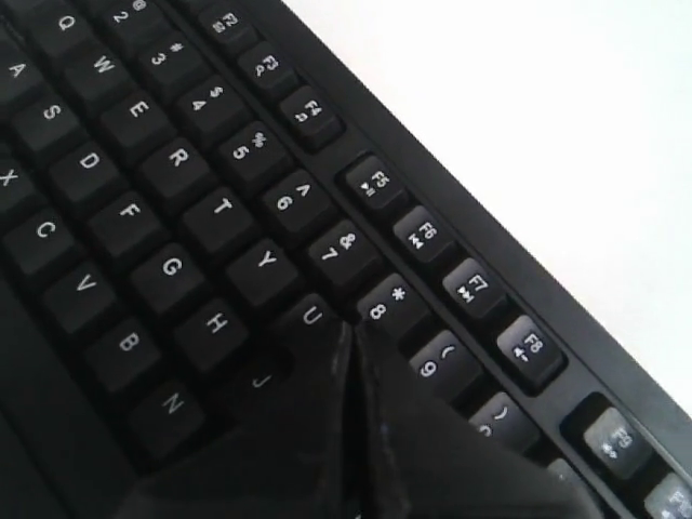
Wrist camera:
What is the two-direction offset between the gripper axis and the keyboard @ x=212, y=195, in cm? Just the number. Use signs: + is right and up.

[-3.6, 3.5]

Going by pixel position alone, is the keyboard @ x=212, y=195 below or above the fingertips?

above

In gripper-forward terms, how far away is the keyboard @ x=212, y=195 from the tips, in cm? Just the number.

3.5

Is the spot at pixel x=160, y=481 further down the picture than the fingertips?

yes

